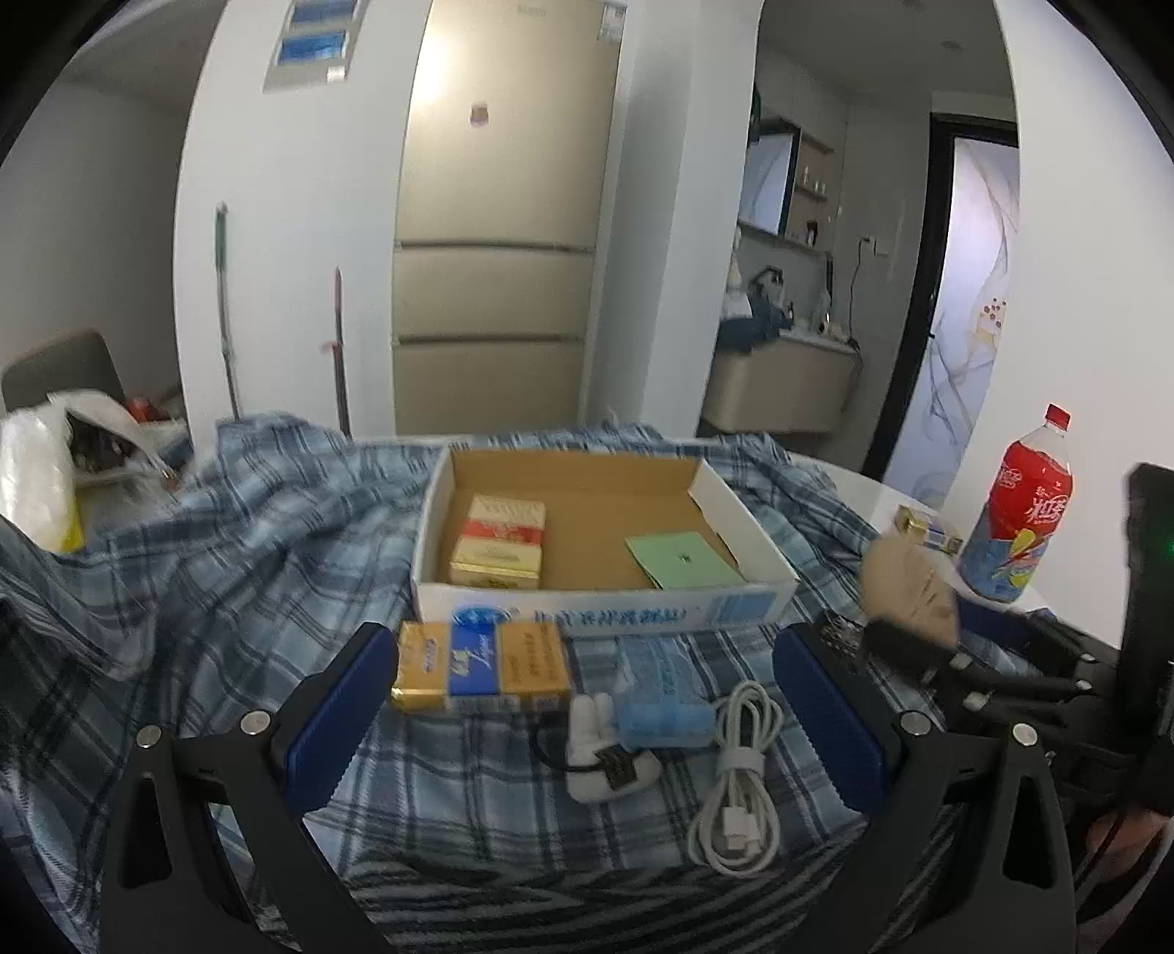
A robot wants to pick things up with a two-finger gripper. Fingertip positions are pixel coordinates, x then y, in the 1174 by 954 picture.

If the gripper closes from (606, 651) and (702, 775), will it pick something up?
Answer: Yes

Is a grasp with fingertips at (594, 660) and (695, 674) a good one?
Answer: Yes

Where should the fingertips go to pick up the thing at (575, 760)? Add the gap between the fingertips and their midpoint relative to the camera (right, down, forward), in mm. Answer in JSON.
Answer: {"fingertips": [[585, 689], [715, 765]], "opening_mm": 76, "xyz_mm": [30, 112, 196]}

